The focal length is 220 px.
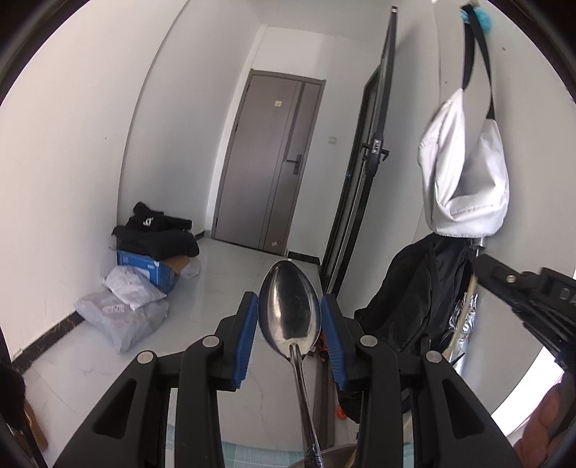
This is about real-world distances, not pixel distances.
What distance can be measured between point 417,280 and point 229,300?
4.016 feet

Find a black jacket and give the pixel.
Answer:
[414,299]

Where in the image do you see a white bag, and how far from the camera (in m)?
(464, 173), 0.319 m

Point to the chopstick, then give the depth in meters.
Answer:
(464,317), 0.284 meters

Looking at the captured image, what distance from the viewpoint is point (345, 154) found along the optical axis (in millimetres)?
2130

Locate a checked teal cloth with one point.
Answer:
[252,455]

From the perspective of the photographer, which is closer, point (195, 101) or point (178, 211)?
point (195, 101)

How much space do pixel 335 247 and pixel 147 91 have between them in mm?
1898

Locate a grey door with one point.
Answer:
(270, 162)

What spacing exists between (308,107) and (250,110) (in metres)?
0.64

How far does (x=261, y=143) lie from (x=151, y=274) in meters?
1.76

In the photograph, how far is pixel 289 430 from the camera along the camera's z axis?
0.59m

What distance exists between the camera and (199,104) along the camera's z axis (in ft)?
4.62

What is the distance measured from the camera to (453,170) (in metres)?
0.29

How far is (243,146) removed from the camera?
2193 mm

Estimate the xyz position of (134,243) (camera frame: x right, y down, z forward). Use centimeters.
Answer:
(-75.2, -1.0, 90.5)

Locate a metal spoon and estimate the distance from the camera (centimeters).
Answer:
(290,317), 11.7 centimeters

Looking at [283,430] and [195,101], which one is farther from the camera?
[195,101]

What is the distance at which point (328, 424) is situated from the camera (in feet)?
2.04

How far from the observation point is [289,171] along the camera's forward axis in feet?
7.34

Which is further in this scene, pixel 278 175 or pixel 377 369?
pixel 278 175

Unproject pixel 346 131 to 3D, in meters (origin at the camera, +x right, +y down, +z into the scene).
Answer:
(0.624, -1.199, 2.060)

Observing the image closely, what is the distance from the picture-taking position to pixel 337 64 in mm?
1842
